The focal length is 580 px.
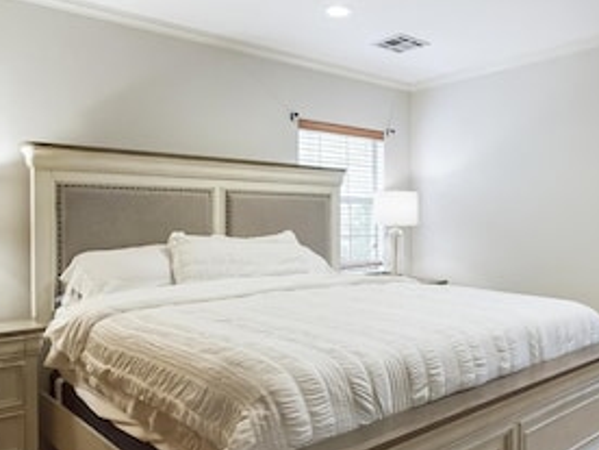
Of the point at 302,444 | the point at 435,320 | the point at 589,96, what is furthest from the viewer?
the point at 589,96

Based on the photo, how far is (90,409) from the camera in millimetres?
2619

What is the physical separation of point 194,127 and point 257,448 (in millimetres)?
2742

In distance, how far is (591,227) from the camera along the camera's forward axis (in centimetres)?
371

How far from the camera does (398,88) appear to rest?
503cm

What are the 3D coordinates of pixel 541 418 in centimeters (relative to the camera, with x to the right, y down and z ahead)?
(95, 75, 215)

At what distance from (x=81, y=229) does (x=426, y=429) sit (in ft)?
7.58

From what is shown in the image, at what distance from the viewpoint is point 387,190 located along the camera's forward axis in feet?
16.4

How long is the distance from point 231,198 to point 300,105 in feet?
3.37

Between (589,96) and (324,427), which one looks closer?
(324,427)

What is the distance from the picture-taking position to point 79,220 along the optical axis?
3.32 meters

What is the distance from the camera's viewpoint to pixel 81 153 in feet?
10.7

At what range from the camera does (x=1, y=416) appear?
282cm

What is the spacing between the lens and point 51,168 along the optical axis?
10.6ft

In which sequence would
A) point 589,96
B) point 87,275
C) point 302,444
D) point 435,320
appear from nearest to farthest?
1. point 302,444
2. point 435,320
3. point 87,275
4. point 589,96

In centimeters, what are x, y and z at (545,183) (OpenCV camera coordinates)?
(182, -30, 399)

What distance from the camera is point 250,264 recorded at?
344cm

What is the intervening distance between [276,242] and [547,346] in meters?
1.86

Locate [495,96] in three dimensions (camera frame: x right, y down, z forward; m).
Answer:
(1.57, -1.01, 4.33)

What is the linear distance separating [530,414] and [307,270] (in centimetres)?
180

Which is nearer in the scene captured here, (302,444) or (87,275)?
(302,444)

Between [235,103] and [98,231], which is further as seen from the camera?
[235,103]

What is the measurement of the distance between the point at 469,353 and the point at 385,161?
3181mm
